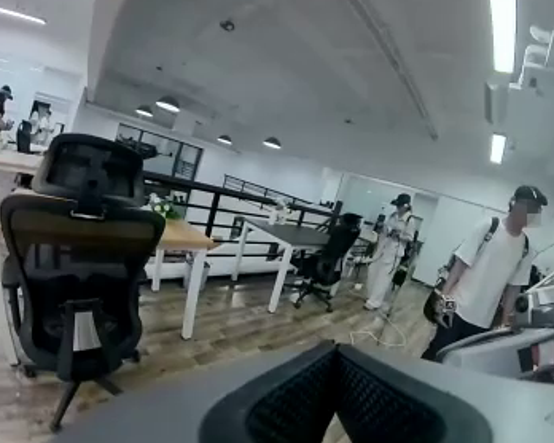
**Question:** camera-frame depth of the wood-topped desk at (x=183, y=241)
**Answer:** 1.47 metres

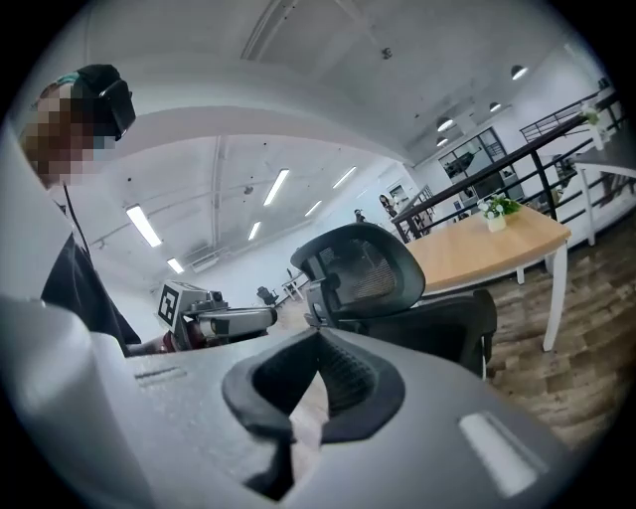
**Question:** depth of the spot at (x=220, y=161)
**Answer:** 2.18 metres

